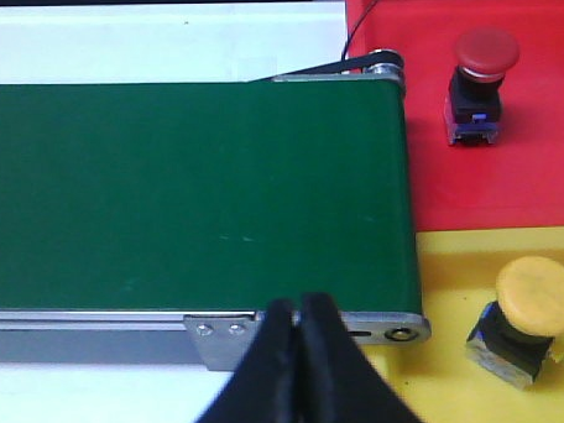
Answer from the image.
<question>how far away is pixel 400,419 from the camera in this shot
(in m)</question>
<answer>0.074</answer>
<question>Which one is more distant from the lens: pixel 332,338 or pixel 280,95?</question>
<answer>pixel 280,95</answer>
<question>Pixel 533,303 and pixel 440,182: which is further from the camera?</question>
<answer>pixel 440,182</answer>
